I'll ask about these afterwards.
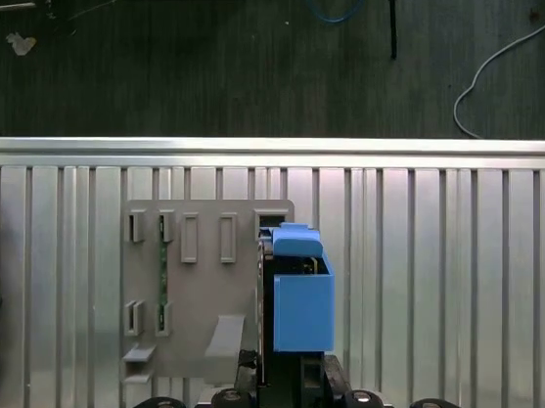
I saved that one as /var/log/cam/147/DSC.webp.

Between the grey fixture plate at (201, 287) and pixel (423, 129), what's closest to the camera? the grey fixture plate at (201, 287)
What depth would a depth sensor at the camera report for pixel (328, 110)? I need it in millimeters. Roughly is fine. approximately 1300 mm
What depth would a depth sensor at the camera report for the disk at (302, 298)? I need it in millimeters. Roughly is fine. approximately 122 mm
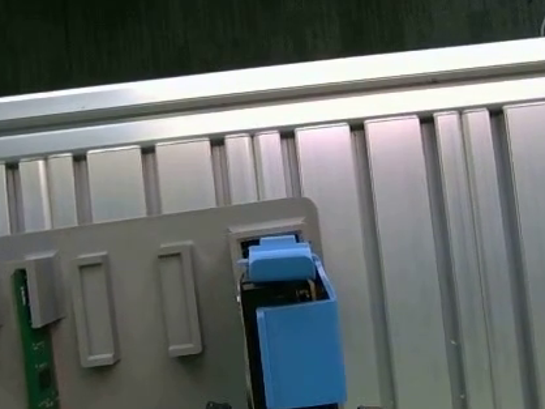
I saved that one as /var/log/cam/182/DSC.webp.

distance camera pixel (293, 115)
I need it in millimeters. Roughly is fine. approximately 293 mm
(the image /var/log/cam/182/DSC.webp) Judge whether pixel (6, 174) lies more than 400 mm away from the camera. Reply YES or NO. NO
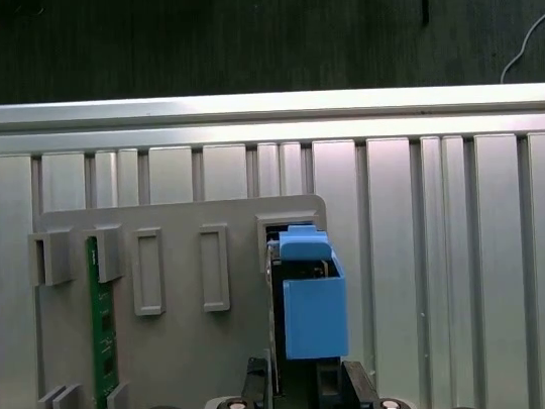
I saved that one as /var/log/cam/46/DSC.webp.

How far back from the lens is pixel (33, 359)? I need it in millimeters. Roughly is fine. approximately 288 mm
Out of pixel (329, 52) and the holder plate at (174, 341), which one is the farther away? pixel (329, 52)
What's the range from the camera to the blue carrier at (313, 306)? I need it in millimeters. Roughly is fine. approximately 129 mm
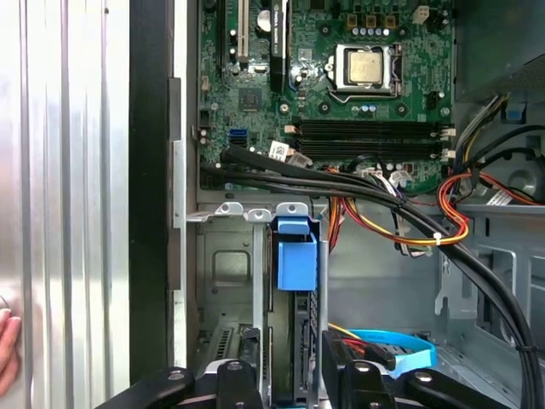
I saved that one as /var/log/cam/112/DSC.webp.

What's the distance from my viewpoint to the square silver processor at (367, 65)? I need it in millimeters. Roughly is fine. approximately 319 mm
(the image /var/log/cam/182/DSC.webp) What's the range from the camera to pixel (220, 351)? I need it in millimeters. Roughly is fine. approximately 279 mm
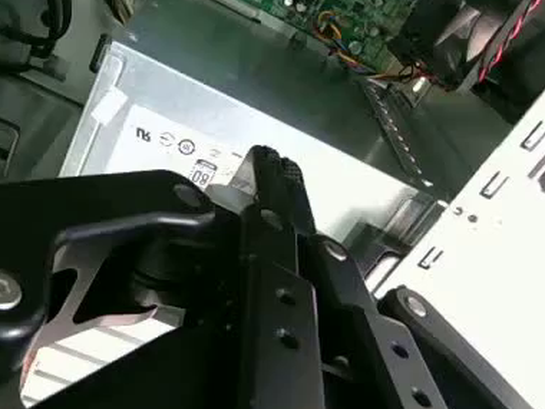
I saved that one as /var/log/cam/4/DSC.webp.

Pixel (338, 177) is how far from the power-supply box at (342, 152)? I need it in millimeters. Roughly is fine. approximately 10 mm
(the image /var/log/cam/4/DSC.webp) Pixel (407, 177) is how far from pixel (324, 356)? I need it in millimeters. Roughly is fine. approximately 150 mm
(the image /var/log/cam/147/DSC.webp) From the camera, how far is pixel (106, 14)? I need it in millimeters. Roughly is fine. approximately 1290 mm
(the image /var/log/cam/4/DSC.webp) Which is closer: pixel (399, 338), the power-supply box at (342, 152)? pixel (399, 338)
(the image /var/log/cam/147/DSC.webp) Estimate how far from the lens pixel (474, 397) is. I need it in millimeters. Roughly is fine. approximately 484 mm
